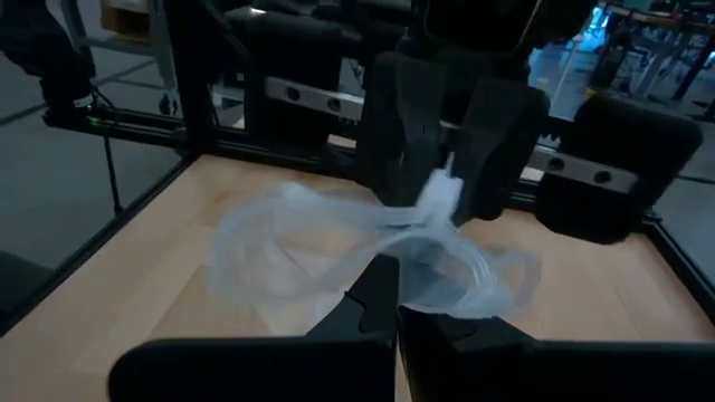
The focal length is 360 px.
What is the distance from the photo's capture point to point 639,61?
386.3 centimetres

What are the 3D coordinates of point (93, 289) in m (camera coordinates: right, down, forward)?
(-0.275, 0.090, 0.367)

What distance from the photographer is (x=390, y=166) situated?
156mm

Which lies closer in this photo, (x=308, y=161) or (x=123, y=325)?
(x=123, y=325)

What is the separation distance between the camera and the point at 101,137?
2.038ft

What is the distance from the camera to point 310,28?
0.526ft

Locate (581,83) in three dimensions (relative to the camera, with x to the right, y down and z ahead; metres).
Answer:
(2.447, -1.324, 3.971)

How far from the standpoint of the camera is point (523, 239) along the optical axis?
0.514 metres

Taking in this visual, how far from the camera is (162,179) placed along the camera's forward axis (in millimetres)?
529

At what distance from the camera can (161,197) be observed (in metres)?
0.499

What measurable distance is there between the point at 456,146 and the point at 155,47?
104.25 inches

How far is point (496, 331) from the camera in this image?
0.198 feet

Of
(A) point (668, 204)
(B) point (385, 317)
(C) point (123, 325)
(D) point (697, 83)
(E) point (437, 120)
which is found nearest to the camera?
(B) point (385, 317)

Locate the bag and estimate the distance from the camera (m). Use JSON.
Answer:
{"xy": [394, 250], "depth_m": 0.101}

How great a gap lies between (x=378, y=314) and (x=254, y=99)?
14.2 centimetres

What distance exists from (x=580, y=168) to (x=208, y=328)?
1.106 feet

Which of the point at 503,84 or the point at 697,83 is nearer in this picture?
the point at 503,84

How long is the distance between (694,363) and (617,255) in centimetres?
58.1
